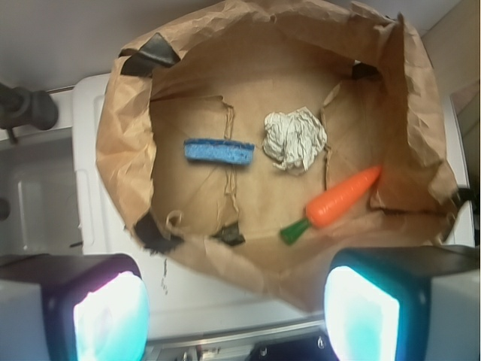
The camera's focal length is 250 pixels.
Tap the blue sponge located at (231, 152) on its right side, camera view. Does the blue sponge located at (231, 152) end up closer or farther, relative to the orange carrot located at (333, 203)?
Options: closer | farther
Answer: farther
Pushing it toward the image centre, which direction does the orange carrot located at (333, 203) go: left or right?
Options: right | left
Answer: left
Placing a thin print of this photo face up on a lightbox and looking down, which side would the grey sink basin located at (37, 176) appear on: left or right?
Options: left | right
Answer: left
